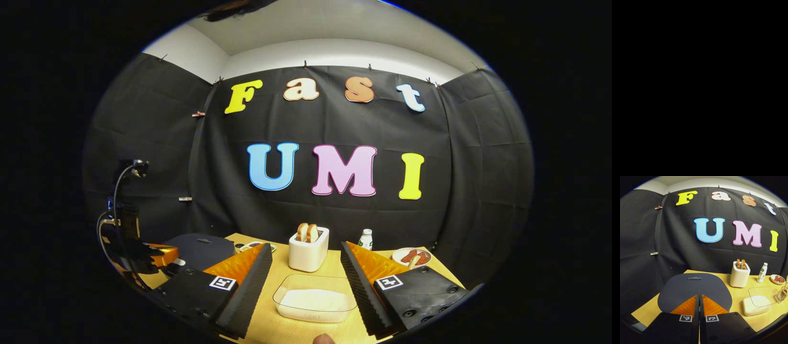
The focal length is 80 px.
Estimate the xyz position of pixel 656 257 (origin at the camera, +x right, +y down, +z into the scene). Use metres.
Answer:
(-0.609, -0.038, 0.820)

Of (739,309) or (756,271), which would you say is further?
(756,271)

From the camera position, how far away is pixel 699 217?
0.693 m

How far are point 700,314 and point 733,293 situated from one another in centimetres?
45.2

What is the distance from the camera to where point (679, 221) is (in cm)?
73.3

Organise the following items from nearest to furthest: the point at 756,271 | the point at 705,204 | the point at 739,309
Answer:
1. the point at 739,309
2. the point at 705,204
3. the point at 756,271

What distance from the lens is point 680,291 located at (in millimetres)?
197

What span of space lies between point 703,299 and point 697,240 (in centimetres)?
72.1

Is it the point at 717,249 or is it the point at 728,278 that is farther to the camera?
the point at 717,249

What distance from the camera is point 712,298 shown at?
171 mm

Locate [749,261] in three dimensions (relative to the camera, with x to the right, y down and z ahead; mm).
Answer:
(521, 18, 745)

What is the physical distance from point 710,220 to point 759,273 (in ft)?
2.518

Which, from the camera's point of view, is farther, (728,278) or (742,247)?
(742,247)

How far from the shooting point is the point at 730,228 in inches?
27.05

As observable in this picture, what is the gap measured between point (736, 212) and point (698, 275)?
0.841m

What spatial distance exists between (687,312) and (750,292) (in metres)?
0.531

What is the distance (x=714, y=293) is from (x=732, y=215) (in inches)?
33.21

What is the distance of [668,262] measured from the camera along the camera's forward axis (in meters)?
0.883

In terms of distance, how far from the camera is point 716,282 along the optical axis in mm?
250

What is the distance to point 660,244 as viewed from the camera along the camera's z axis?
823 mm

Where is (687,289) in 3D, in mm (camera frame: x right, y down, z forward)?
(-51, 101, 208)

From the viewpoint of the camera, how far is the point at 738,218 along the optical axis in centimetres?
63.4

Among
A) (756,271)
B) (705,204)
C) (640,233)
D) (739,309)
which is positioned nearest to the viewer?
(739,309)
